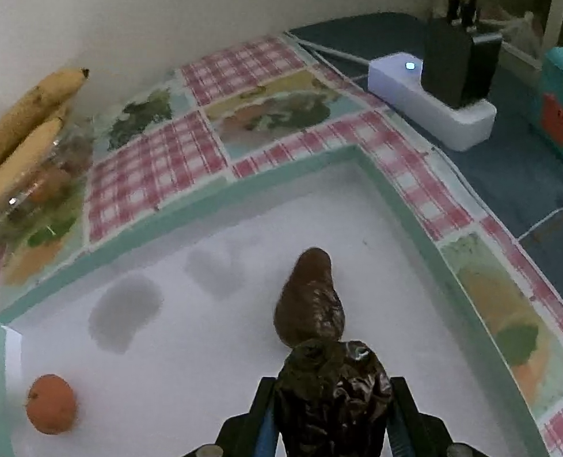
Prompt: Hey, which is nearer the camera, the surface at (420, 8) or the dark fruit seen at (331, 425)?
Response: the dark fruit seen at (331, 425)

Prompt: How far is the dark fruit seen at (331, 425) to the surface at (125, 313)?
Response: approximately 16.9 centimeters

Prompt: Is the surface at (106, 210) less than 13 centimeters out from the lens? True or false?
Response: false

Prompt: The surface at (328, 372) and the surface at (106, 210): distance?
Response: approximately 24.5 centimeters

Prompt: Of the surface at (328, 372) and the surface at (82, 43), which sits deeper in the scene?
Response: the surface at (82, 43)

Prompt: From the viewpoint of this shot, is the surface at (217, 129) under 60 centimeters away? True or false?
Response: true

Prompt: Camera distance of the surface at (125, 313)?
Response: approximately 21.0 centimeters

Prompt: Depth estimate for the surface at (540, 236), please.
Response: approximately 18.9 centimeters

